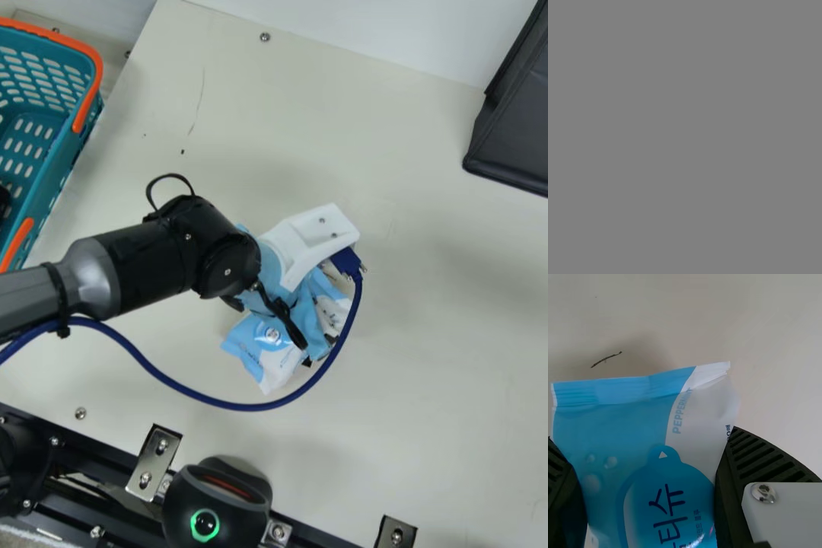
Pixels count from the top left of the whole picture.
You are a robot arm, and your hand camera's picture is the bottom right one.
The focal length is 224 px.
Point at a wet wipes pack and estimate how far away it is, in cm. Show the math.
Pixel: (632, 411)
Opposite edges: (563, 455), (722, 455)
Size in pixels = 722 - 563 = 159 px
Actual size ≈ 6.4 cm
Distance = focal length × actual size / size in pixels = 224 × 6.4 / 159 = 9.0 cm
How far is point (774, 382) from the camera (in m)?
0.172
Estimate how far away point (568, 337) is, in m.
0.140
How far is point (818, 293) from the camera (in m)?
0.167
